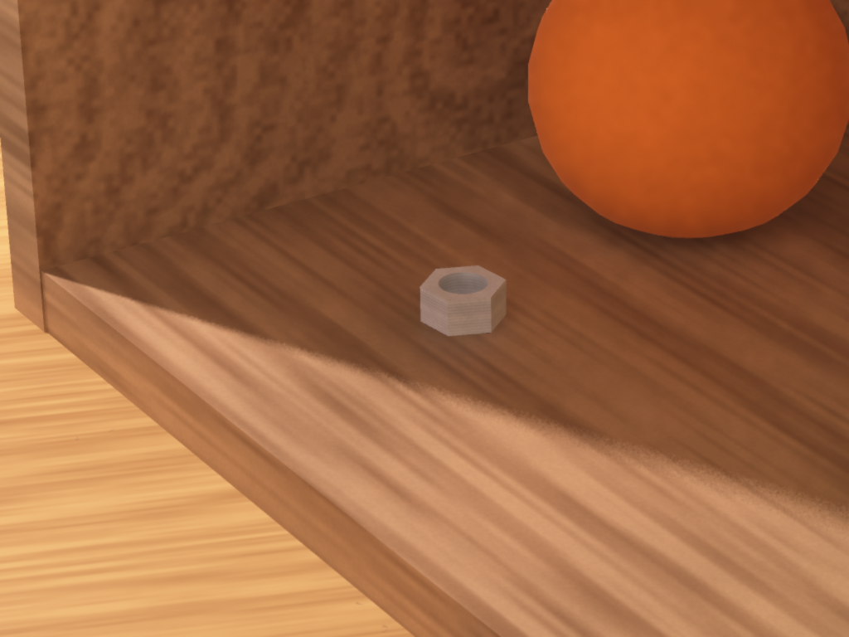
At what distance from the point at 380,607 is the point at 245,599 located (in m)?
0.026

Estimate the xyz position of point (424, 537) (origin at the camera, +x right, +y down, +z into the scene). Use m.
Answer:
(0.000, 0.041, 0.579)

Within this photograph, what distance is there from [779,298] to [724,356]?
31mm

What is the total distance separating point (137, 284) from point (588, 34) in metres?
0.113

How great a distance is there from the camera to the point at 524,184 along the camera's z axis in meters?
0.724

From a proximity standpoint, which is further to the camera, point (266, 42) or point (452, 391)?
point (266, 42)

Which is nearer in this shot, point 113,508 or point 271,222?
point 113,508

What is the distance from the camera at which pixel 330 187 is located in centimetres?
72.2

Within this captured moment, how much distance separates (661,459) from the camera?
60.5cm

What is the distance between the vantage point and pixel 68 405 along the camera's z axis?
2.171ft

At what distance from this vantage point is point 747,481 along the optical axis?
23.47 inches

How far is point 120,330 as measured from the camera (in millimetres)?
659

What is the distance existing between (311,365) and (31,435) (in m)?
0.061

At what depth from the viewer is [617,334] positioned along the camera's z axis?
653mm

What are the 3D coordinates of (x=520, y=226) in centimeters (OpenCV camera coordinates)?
(2.2, -2.1, 70.3)

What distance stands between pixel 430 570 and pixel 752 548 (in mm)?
60

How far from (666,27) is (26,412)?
15.9cm

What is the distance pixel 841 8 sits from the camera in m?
0.790

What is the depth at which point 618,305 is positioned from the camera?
66.6 centimetres

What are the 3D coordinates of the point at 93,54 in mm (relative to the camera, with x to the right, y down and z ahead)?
(-72, -57, 673)
